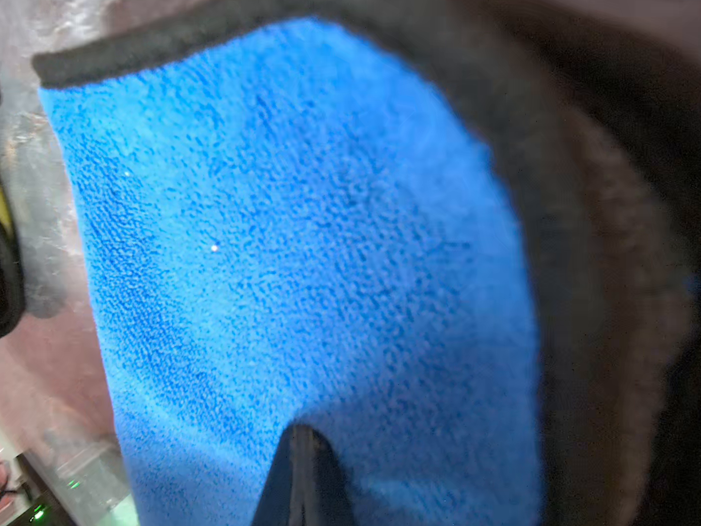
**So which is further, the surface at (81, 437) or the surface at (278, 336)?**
the surface at (81, 437)

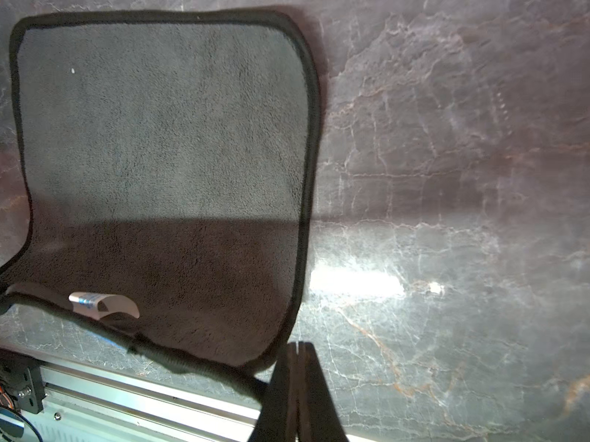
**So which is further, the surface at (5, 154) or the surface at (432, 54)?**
the surface at (5, 154)

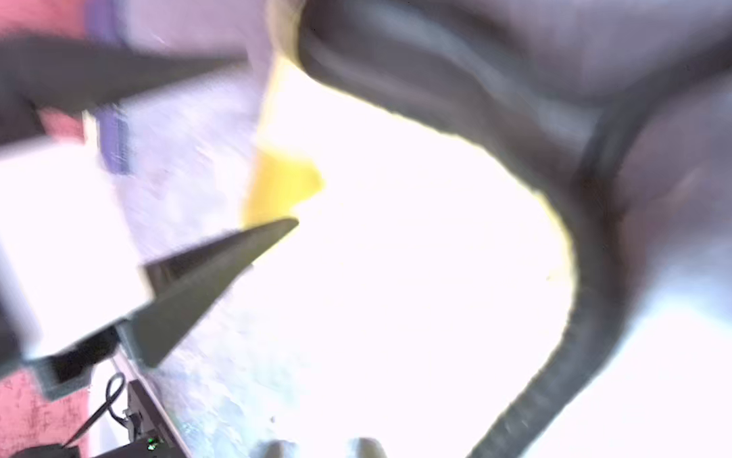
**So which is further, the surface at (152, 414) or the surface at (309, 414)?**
the surface at (152, 414)

